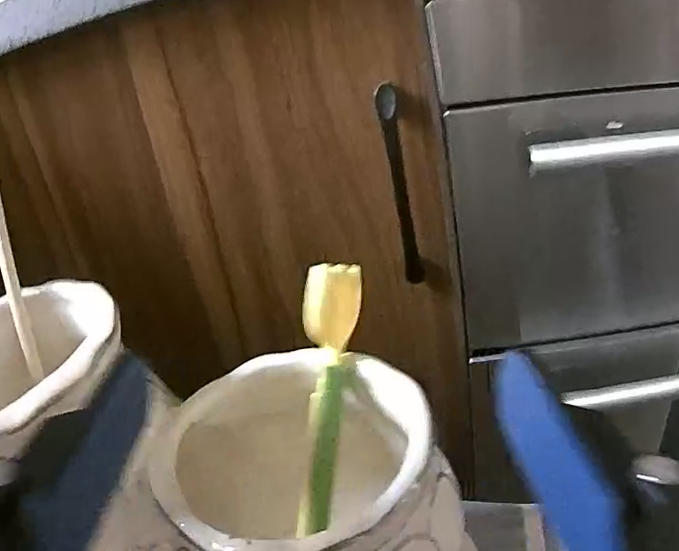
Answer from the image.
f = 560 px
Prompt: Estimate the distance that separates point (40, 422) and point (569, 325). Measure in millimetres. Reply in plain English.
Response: Best guess: 424 mm.

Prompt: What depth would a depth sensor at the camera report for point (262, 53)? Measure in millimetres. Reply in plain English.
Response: I'd estimate 367 mm.

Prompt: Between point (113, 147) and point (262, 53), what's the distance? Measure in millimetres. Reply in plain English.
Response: The distance is about 150 mm.

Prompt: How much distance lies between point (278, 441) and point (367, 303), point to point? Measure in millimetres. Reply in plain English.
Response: Somewhere around 286 mm.

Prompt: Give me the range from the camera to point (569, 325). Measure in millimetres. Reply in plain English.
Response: It's about 451 mm away.

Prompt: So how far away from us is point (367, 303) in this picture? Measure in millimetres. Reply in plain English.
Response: Point (367, 303) sits about 462 mm away.

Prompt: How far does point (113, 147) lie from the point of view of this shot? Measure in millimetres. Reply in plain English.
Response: Approximately 419 mm.

